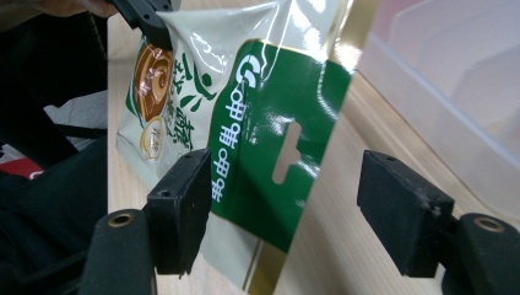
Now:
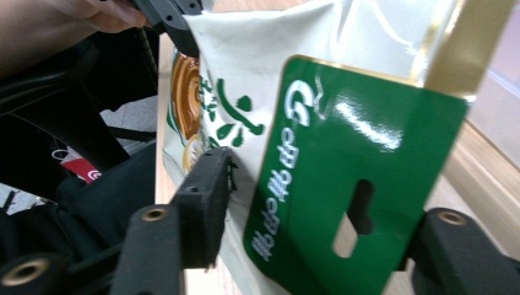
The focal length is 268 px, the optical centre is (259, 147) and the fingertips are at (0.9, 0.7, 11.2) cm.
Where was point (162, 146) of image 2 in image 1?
[116, 131]
